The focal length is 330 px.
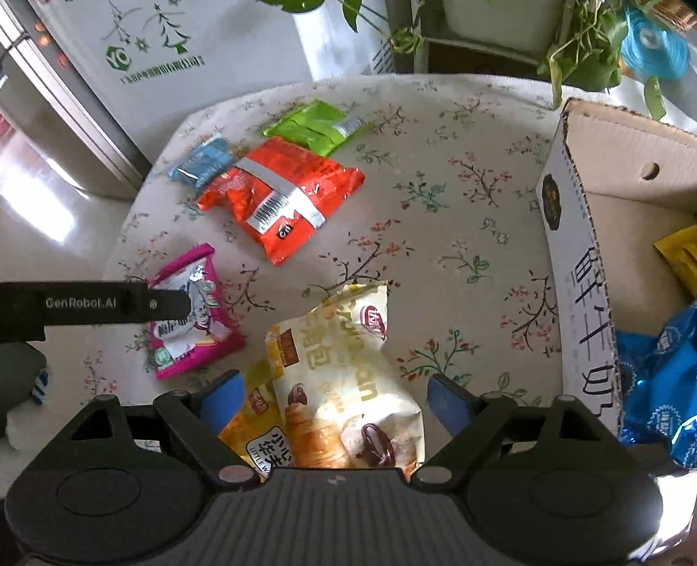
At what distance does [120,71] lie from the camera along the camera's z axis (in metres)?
0.38

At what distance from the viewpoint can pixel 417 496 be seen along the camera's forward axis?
0.05 meters

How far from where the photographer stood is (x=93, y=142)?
0.54 m

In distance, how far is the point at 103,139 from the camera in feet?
1.84

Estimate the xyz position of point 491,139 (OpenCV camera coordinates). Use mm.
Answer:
(128, -129, 262)

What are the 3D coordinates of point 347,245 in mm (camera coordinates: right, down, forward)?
(-1, -26, 228)

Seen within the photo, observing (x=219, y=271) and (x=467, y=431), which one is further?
(x=219, y=271)

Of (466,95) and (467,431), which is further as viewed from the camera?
(466,95)

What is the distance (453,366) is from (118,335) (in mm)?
254

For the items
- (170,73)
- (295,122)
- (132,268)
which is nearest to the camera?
(132,268)

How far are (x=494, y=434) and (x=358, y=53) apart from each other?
48.9cm

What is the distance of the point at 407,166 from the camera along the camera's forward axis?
10.09 inches

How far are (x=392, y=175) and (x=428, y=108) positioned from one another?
0.346ft

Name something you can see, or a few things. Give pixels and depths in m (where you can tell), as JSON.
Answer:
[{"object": "small yellow pack", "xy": [259, 423]}, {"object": "pink packet", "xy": [192, 319]}, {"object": "cream croissant bag", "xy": [345, 378]}, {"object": "blue foil pack", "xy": [662, 369]}, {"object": "open cardboard box", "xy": [580, 242], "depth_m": 0.150}]

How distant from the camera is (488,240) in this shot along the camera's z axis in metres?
0.21

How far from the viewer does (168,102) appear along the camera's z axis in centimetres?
43.8

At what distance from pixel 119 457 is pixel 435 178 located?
0.26m

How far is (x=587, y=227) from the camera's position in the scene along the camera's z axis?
141mm
